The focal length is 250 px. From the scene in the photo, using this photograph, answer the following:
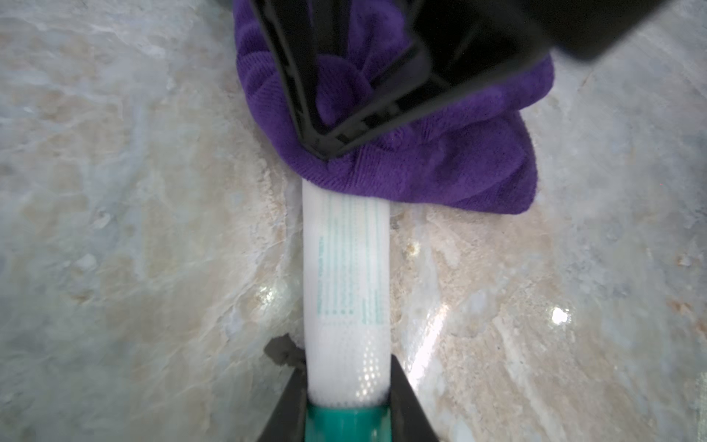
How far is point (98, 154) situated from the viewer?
0.106 m

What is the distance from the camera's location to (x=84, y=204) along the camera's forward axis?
10.0 cm

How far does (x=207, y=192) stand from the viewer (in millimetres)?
110

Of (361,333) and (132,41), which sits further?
(132,41)

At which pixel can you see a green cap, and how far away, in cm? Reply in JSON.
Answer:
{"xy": [345, 420], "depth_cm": 7.2}

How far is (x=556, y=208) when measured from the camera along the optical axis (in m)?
0.143

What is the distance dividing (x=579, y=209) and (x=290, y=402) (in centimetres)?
17.9

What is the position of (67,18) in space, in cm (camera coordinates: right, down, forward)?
(-13.8, -9.3, 12.1)

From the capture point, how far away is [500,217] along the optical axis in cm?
13.4

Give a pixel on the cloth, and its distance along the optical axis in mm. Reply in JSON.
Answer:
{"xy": [421, 165], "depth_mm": 101}

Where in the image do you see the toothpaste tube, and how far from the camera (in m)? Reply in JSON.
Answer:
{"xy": [345, 267], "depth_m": 0.089}

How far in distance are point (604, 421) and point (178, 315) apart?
0.193 meters

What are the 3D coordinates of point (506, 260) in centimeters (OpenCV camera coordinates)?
(8.1, 1.9, 12.8)

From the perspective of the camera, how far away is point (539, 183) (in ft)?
0.479

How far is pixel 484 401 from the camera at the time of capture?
10.7 centimetres

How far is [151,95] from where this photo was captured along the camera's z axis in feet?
0.386

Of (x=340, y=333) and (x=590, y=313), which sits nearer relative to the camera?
(x=340, y=333)

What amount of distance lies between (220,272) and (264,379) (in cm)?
4.3

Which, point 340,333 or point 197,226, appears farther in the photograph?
point 197,226

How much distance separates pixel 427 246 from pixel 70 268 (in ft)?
0.482
